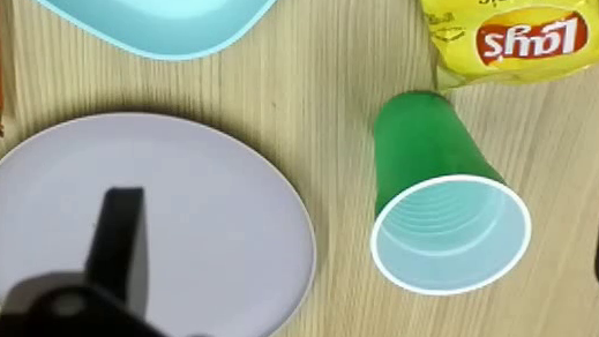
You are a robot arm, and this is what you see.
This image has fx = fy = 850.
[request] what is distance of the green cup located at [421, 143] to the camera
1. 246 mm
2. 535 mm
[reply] 2
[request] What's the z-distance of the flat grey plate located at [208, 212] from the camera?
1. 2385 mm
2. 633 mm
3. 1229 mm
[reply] 2
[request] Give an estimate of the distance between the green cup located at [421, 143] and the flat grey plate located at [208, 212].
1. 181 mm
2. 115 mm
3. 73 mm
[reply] 1
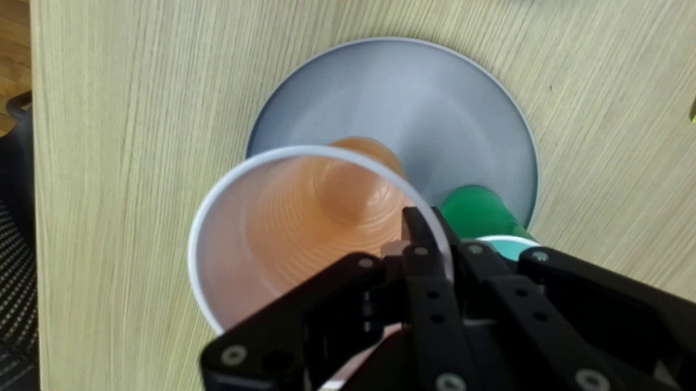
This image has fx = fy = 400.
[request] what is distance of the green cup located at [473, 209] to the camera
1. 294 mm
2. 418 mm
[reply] 1
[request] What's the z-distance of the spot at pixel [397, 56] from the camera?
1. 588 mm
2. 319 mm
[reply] 2
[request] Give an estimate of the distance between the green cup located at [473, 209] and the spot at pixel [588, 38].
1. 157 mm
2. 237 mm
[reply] 1
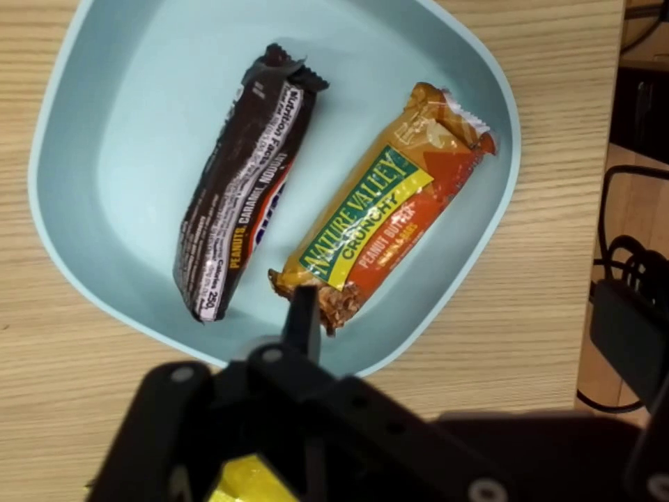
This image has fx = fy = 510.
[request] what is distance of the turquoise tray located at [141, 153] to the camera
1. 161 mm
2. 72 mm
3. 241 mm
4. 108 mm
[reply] 3
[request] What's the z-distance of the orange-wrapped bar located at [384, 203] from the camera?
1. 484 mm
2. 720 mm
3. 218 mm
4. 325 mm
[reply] 3
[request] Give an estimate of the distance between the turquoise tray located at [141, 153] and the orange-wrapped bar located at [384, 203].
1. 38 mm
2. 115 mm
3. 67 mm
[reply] 2
